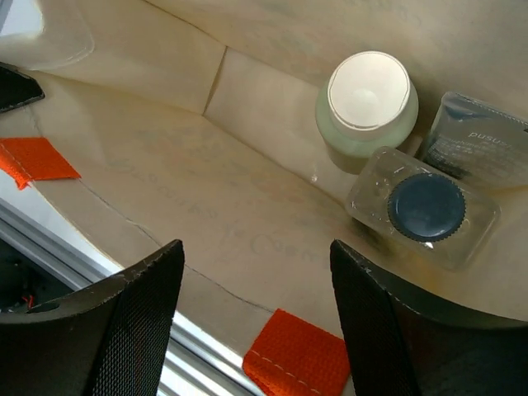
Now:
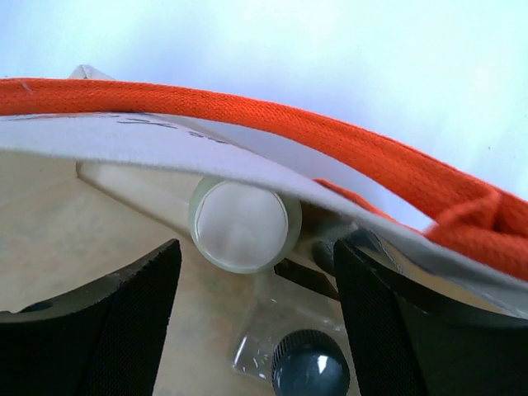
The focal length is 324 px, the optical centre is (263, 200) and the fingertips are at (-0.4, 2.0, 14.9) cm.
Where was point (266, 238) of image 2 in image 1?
[389, 98]
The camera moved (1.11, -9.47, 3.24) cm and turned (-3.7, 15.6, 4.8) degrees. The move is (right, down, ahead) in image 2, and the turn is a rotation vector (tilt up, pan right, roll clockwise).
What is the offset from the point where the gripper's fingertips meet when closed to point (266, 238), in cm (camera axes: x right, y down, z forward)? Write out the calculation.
In image 1: (389, 98)
Lens distortion: small
Without the rotation = (389, 98) rotated by (3.7, -15.6, -4.8) degrees = (288, 75)
Shift in y = 75 - 238 = -163 px
Pixels from centre = 75 - 200 = -125 px
Depth = (focal length × move down - pixels from centre × move ahead) / shift = (324 × (-9.47) - (-125) × 3.24) / (-163) = (-3068.28 - (-405)) / (-163) = -2663.28 / (-163) = 16.3 cm
Right of the camera = (x - centre x) × depth / focal length = (266 - 263) × 16.3 / 324 = 0.2 cm
Down from the camera = (y - centre y) × depth / focal length = (238 - 200) × 16.3 / 324 = 1.9 cm
From the fingertips = (right, down, depth) - fingertips = (0.2, 1.9, 16.3) - (-0.4, 2.0, 14.9) = (0.6, -0.1, 1.4) cm
Between the fingers? maybe
